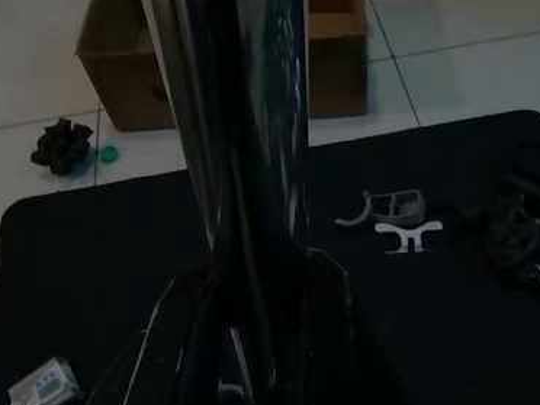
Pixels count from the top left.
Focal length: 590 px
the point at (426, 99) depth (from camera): 1020 millimetres
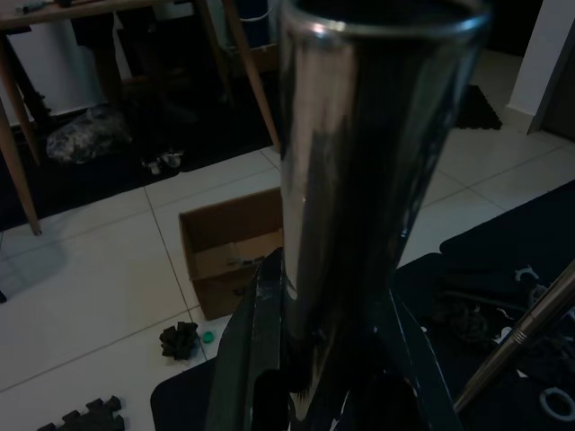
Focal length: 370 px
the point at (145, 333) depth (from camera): 1008 millimetres
